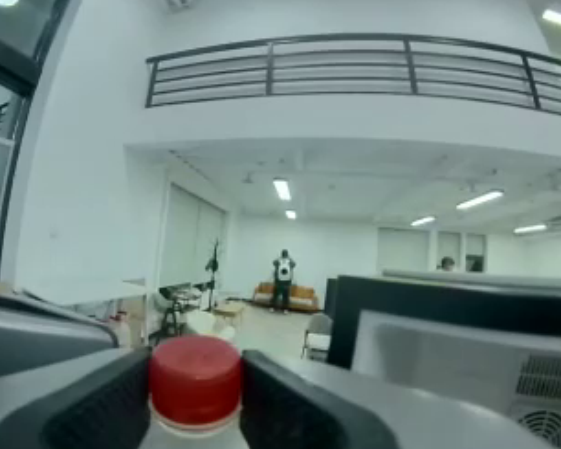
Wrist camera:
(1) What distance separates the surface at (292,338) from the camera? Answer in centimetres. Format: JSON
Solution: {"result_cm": 513.2}
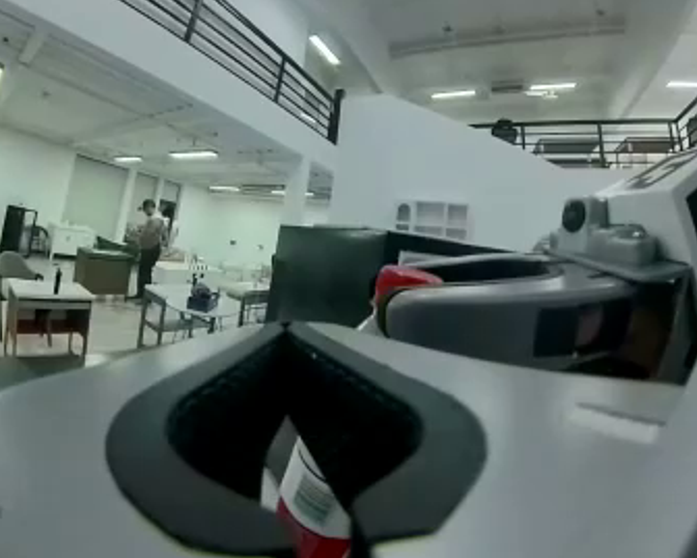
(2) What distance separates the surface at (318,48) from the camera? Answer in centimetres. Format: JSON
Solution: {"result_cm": 527.1}
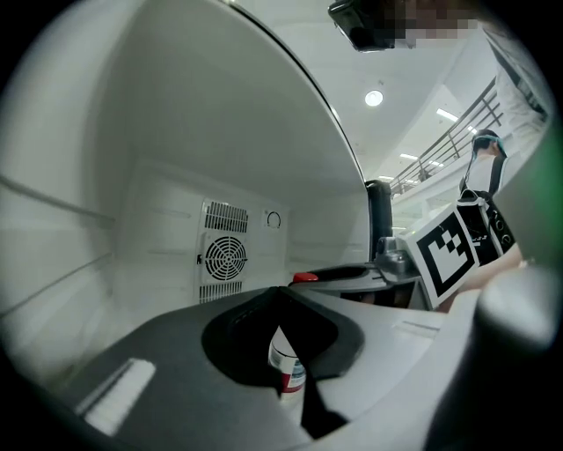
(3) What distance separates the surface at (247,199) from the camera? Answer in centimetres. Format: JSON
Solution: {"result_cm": 28.1}
